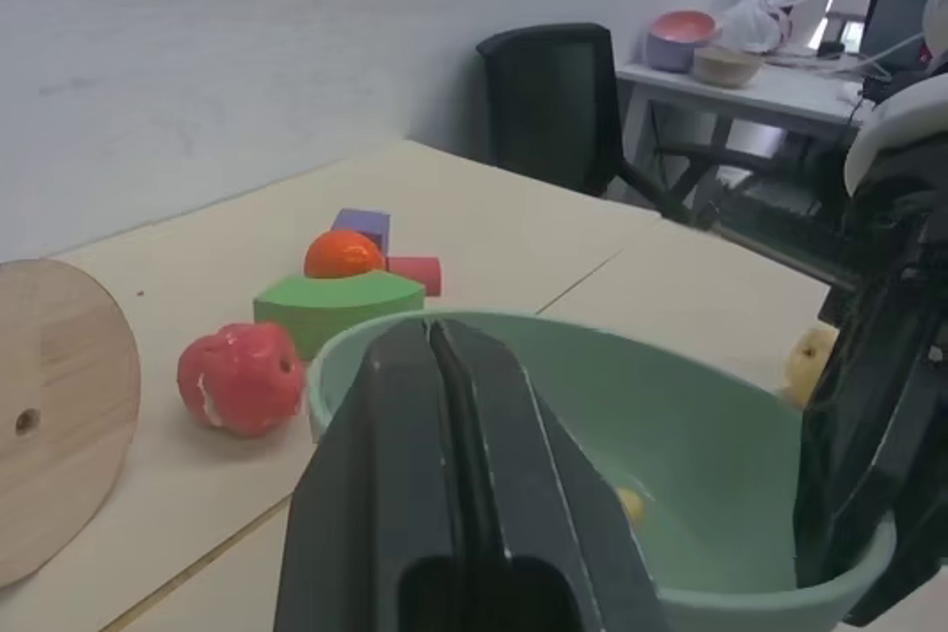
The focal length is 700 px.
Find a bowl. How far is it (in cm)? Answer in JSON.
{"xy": [728, 70], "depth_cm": 121.8}
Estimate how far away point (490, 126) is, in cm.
99.6
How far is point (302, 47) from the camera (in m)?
0.76
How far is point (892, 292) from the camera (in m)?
0.16
